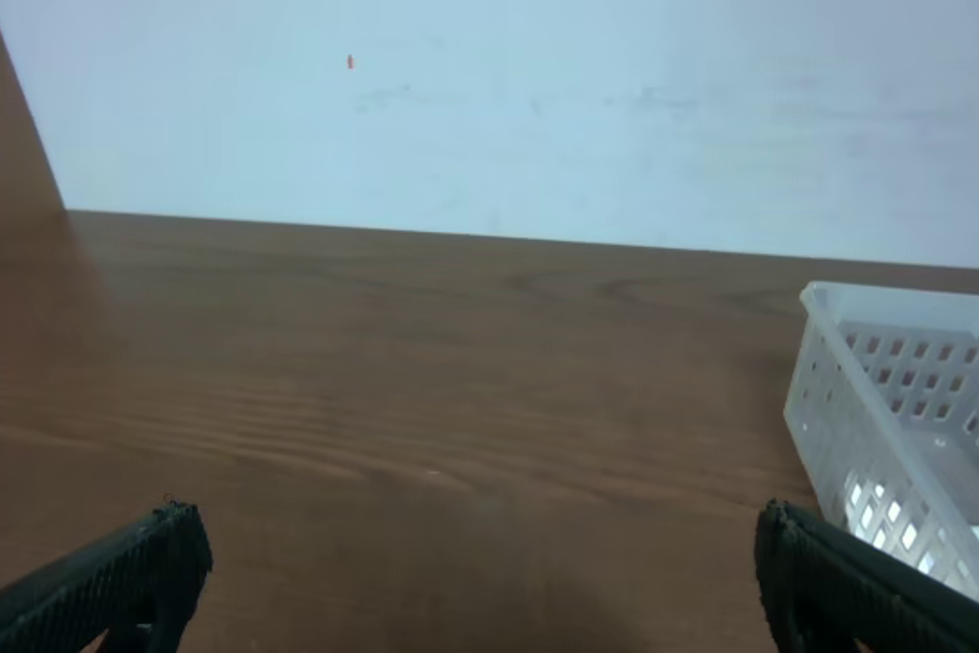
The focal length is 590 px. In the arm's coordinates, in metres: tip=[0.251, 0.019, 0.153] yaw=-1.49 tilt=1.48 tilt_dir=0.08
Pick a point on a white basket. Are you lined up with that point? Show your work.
White basket: at (918, 398)
Spot straight below the gripper: below the picture
Offset right in the picture ≈ 0.282 m
Offset up in the picture ≈ 0.228 m
Picture right, in the arm's axes = (cos(yaw), sin(yaw)) = (cos(-1.49), sin(-1.49)) = (0.081, -0.997)
Picture up, in the arm's axes = (-sin(yaw), cos(yaw)) = (0.997, 0.081)
Move = offset right · picture right + offset up · picture up = 0.282 · (0.081, -0.997) + 0.228 · (0.997, 0.081) = (0.250, -0.263) m
Target = tip + move = (0.251, 0.019) + (0.250, -0.263) = (0.501, -0.244) m
Distance to move = √(0.250² + (-0.263)²) = 0.363 m
Lined up (within 0.02 m)? 0.363 ≥ 0.02, so no
